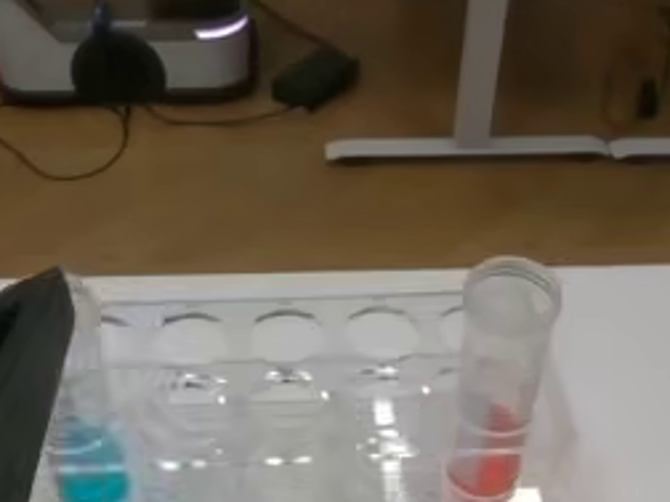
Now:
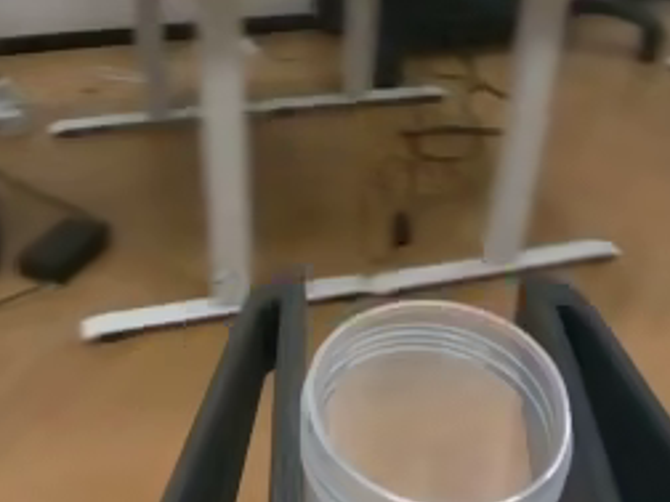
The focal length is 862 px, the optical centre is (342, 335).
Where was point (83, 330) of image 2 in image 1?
[326, 152]
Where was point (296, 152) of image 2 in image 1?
[545, 17]
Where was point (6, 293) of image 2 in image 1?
[260, 111]
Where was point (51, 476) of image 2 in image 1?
[286, 271]
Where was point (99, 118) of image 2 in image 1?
out of view
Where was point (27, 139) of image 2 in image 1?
out of view
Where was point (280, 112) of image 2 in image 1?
out of view
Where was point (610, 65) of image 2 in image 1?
out of view
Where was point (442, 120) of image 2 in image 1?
out of view
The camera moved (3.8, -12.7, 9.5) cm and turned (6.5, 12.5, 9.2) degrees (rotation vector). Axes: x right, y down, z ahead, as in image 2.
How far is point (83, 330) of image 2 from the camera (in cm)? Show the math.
Same point in image 1: (326, 152)
Lens distortion: small
Without the rotation = (326, 152) rotated by (-6.5, -12.5, -9.2) degrees = (115, 268)
Shift in y = 268 - 330 = -62 px
Pixels from centre = 268 - 335 = -67 px
Depth = (focal length · move down - pixels from centre · move ahead) / shift = (862 · (-12.7) - (-67) · 9.5) / (-62) = (-10947.4 - (-636.5)) / (-62) = -10310.9 / (-62) = 166.3 cm
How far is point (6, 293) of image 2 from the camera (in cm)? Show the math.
Same point in image 1: (260, 111)
Lens distortion: small
Without the rotation = (260, 111) rotated by (-6.5, -12.5, -9.2) degrees = (39, 236)
Shift in y = 236 - 293 = -57 px
Pixels from centre = 236 - 335 = -99 px
Depth = (focal length · move down - pixels from centre · move ahead) / shift = (862 · (-12.7) - (-99) · 9.5) / (-57) = (-10947.4 - (-940.5)) / (-57) = -10006.9 / (-57) = 175.6 cm
